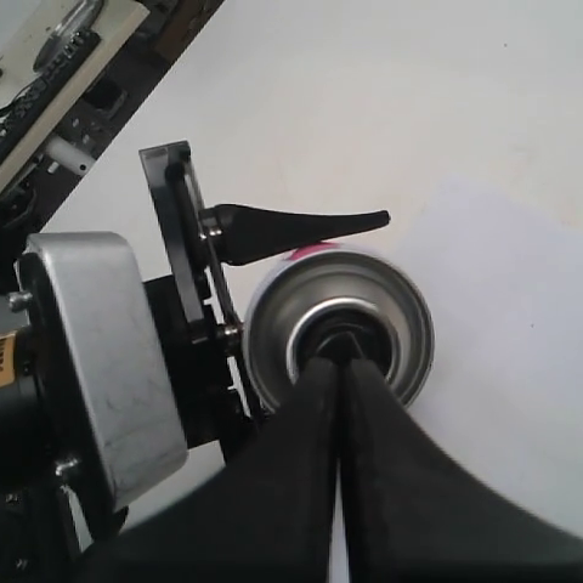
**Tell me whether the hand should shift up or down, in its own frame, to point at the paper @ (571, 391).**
down

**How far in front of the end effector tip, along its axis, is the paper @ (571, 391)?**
approx. 139 millimetres

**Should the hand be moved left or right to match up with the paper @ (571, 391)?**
right

